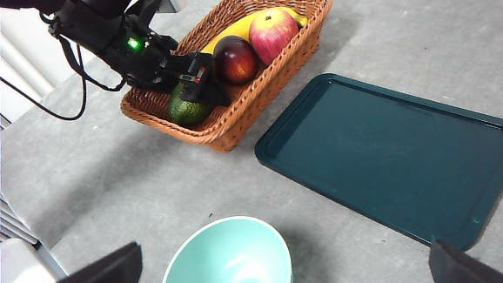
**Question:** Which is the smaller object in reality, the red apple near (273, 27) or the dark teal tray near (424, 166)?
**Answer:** the red apple

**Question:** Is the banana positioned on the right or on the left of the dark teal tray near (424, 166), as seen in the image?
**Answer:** left

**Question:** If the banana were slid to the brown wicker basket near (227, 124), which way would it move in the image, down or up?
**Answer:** down

